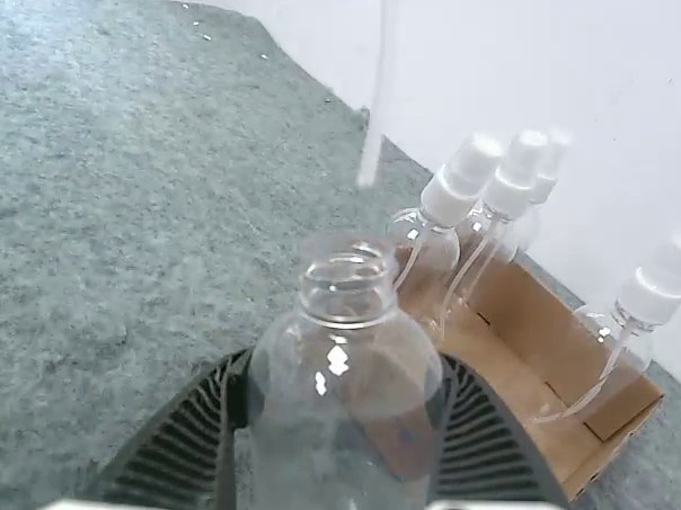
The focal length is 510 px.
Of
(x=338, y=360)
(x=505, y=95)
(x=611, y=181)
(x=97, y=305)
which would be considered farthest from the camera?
(x=505, y=95)

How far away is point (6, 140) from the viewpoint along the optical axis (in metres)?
0.323

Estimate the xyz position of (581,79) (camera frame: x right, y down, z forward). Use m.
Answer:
(0.198, -0.144, 0.418)

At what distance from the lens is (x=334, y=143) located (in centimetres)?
50.4

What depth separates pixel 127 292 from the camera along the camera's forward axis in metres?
0.269

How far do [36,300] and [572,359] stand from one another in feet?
1.028

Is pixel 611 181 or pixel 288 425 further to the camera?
pixel 611 181

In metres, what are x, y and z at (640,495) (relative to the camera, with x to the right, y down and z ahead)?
(0.180, 0.145, 0.302)

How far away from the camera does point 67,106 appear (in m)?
0.376

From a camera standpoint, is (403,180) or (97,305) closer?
(97,305)

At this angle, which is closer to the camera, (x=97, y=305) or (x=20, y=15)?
(x=97, y=305)

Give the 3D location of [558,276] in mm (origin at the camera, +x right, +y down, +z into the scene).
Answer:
(200, 20, 466)

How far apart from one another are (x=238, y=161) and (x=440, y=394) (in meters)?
0.333

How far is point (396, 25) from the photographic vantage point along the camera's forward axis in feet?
1.749

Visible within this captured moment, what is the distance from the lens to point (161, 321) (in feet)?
0.862

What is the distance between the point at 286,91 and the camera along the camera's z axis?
1.825 feet

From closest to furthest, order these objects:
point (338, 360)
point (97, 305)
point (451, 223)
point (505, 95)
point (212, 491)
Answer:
point (212, 491), point (338, 360), point (451, 223), point (97, 305), point (505, 95)

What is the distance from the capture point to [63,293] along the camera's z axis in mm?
254

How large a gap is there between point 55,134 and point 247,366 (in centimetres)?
30.5

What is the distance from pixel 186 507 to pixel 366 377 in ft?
0.148

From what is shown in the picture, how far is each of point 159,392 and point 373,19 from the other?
18.29 inches

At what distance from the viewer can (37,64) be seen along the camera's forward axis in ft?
1.323

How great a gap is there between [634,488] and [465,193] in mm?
227
